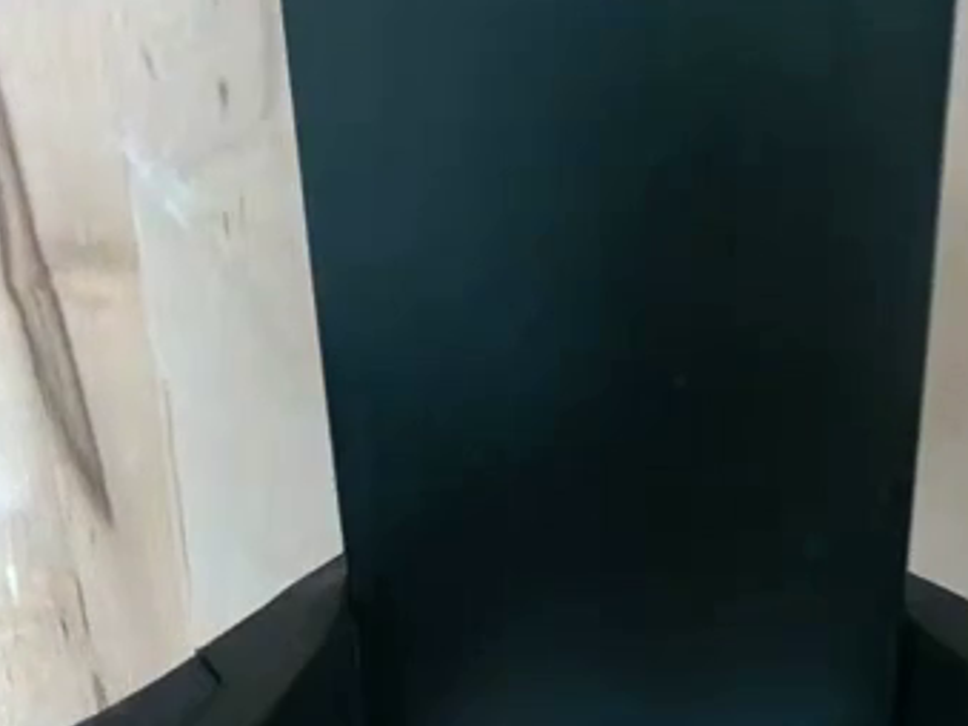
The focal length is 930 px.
Measure the gap from the fingertips to the flat black cover near <623, 295>. Report lengths in centimeters. Leave out the unit.
=> 4.6
